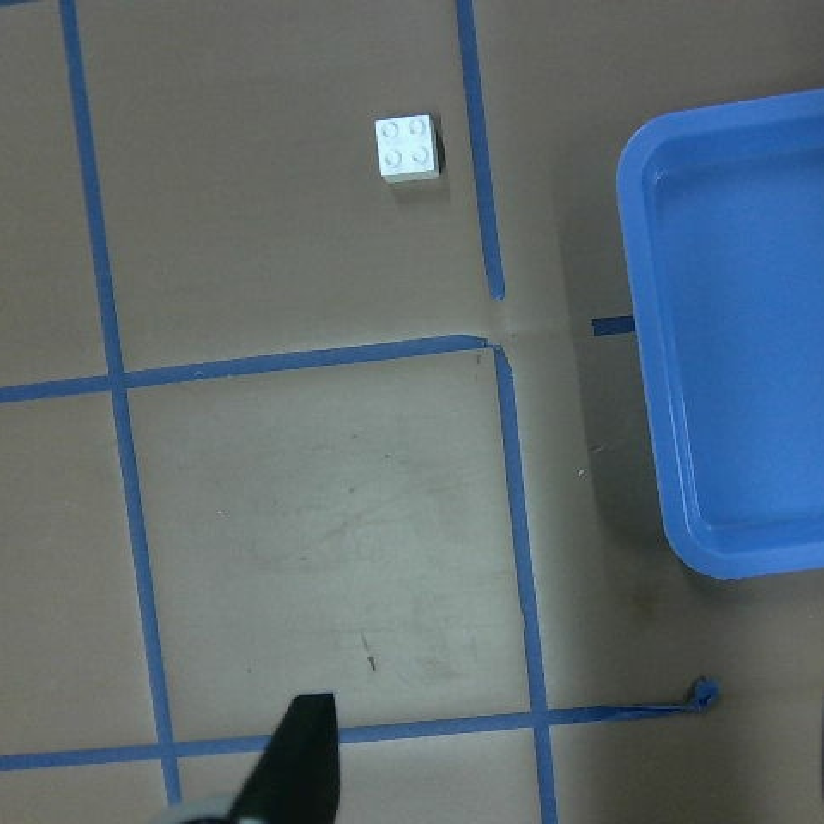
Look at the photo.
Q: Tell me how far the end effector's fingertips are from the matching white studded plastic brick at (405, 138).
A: ~380 millimetres
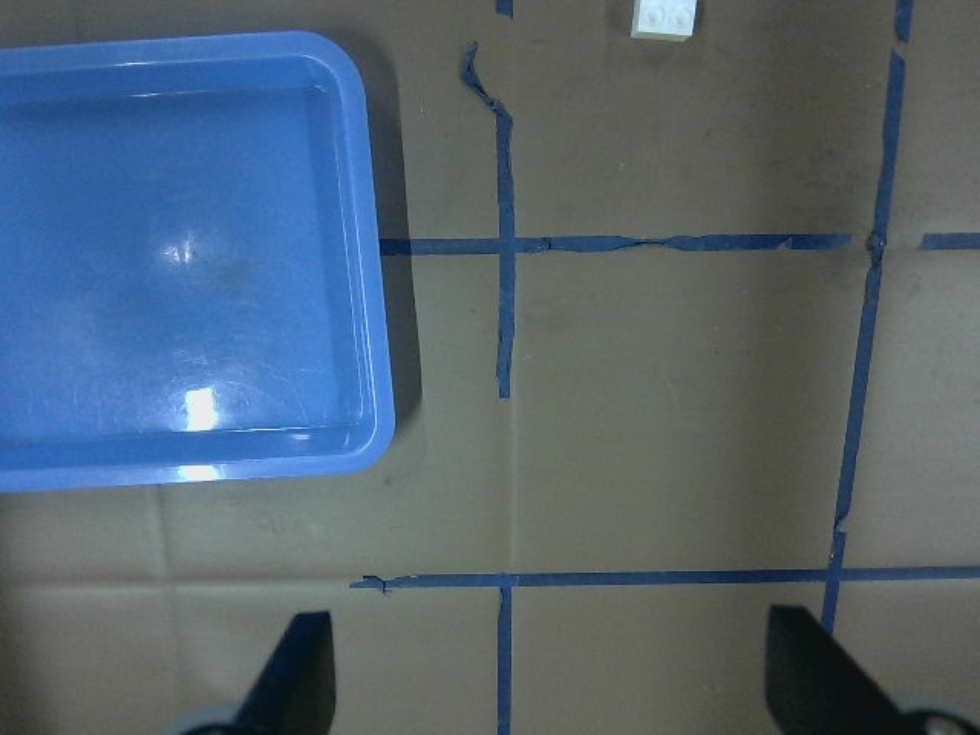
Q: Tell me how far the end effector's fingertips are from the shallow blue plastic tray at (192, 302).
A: ~379 millimetres
